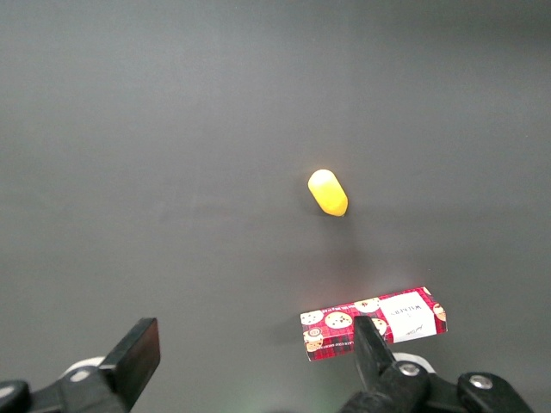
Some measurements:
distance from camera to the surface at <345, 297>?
approximately 62.4 centimeters

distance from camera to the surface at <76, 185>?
approximately 58.2 centimeters

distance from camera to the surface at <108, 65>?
approximately 53.6 centimeters

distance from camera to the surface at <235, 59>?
approximately 53.2 centimeters

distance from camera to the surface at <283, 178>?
approximately 57.8 centimeters

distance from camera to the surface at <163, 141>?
approximately 56.4 centimeters

